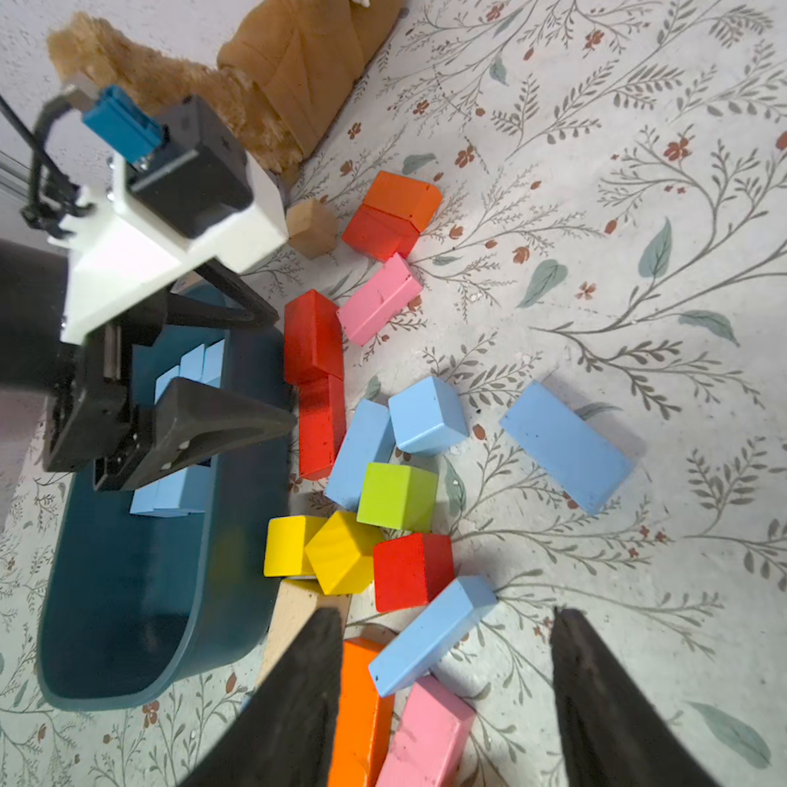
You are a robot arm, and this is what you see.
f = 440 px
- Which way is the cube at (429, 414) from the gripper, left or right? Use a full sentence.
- In this image, the cube at (429, 414) sits on the gripper's left.
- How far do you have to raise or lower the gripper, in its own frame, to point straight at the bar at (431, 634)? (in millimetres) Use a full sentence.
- The TCP, moving up or down in the gripper's frame to center on the bar at (431, 634), needs to go 94 mm down.
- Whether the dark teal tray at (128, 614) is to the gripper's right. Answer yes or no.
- No
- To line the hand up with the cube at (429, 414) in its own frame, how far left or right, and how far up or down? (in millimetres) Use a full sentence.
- The alignment correction needed for the cube at (429, 414) in the end effector's frame is 11 mm to the left and 29 mm down.
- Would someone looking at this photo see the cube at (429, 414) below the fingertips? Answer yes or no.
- No.
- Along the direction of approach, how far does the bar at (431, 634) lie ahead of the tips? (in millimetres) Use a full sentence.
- To be level with the bar at (431, 634), the gripper must still advance 67 mm.
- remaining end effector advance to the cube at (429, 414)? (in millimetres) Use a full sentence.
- Moving straight along its axis, the tool tip reaches the level of the cube at (429, 414) after 139 mm.
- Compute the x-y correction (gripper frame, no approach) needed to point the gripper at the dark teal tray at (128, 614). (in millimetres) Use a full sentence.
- To center the dark teal tray at (128, 614) on the tool axis, the gripper moves 233 mm to the left and 193 mm down.
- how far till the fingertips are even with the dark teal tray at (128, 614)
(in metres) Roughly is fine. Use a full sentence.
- The approach-axis offset between the TCP and the dark teal tray at (128, 614) is 0.15 m.
